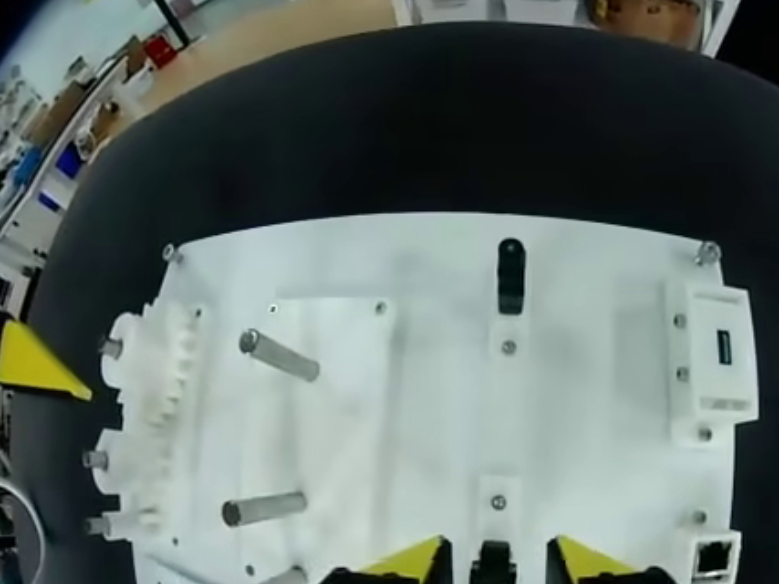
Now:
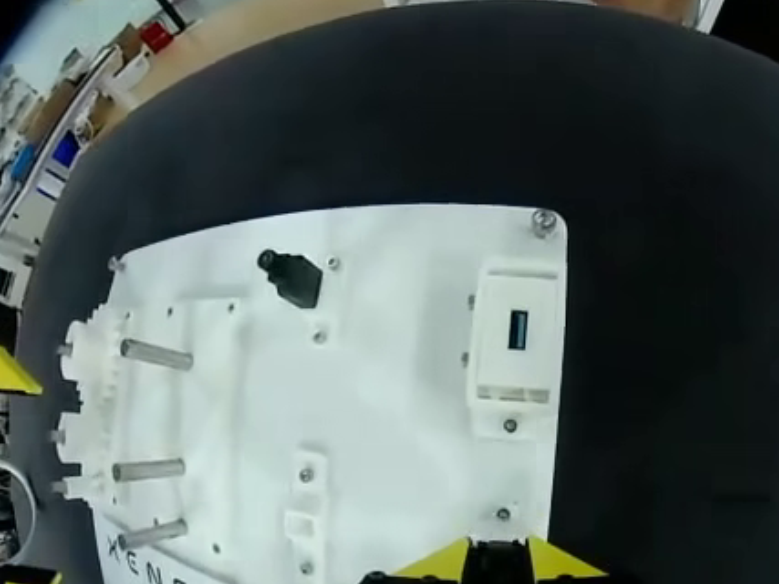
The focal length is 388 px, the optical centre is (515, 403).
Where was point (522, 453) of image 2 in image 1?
[712, 460]
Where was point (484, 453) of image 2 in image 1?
[682, 462]
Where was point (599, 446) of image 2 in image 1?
[759, 448]
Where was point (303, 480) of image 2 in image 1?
[496, 508]
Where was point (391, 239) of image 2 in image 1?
[567, 254]
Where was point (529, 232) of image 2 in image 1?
[693, 260]
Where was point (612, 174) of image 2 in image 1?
[736, 212]
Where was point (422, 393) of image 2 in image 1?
[623, 406]
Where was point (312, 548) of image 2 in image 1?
hidden
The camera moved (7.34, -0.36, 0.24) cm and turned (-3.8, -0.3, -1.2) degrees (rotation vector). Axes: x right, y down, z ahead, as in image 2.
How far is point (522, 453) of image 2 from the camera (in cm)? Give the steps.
Same point in image 1: (712, 460)
Lens distortion: too large to triangulate
Estimated depth: about 13.3 cm
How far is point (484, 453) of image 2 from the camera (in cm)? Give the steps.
Same point in image 1: (682, 462)
Lens distortion: too large to triangulate
Estimated depth: about 13.3 cm
